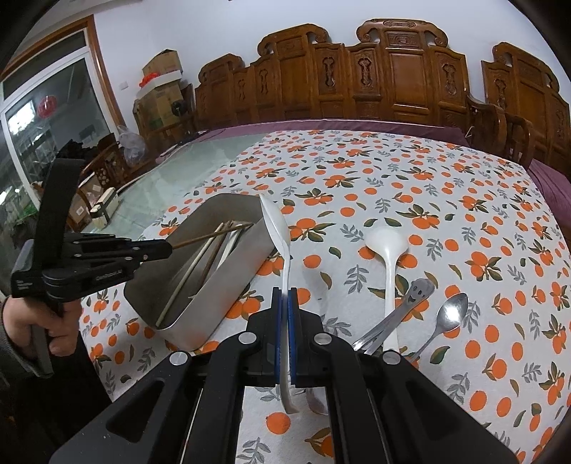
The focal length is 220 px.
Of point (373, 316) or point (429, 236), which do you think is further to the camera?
point (429, 236)

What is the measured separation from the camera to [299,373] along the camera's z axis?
0.066 m

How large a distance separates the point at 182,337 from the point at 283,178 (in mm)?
343

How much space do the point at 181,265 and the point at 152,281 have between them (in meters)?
0.053

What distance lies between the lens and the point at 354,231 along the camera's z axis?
27.9 cm

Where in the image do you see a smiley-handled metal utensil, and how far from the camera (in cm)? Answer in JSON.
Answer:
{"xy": [416, 293], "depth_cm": 19.0}

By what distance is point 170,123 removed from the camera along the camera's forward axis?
1.565 m

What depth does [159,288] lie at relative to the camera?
268 millimetres

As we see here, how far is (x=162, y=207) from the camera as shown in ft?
1.603

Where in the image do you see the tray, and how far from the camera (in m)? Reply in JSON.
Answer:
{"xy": [228, 282], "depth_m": 0.223}

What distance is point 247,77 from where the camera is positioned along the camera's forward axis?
1.275 m

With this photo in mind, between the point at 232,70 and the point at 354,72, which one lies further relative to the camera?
the point at 232,70

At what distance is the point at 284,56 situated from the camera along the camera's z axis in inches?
41.75

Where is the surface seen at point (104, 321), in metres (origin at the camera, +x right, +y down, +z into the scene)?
(-0.293, 0.131, 0.249)

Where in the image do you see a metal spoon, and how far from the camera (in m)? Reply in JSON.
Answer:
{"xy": [451, 311], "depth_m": 0.155}

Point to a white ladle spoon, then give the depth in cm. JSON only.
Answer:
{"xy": [387, 246], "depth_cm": 22.7}

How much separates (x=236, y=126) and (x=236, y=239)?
155.5 centimetres

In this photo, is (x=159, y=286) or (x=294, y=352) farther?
(x=159, y=286)

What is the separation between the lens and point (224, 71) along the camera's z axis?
1.327 m

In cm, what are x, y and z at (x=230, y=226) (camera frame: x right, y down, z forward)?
(-8.6, -2.2, 34.3)

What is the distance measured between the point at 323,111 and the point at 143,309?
132.7 cm
